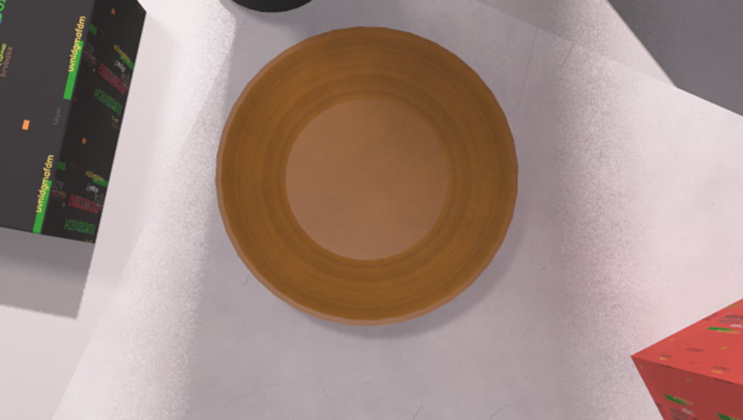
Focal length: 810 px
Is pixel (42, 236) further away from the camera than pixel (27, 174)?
Yes.
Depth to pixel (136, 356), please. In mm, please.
About 434 mm.
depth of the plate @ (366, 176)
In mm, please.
About 440 mm.
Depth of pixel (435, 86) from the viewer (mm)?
About 435 mm.
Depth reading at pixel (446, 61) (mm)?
About 428 mm.
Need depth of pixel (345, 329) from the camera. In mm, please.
About 436 mm.
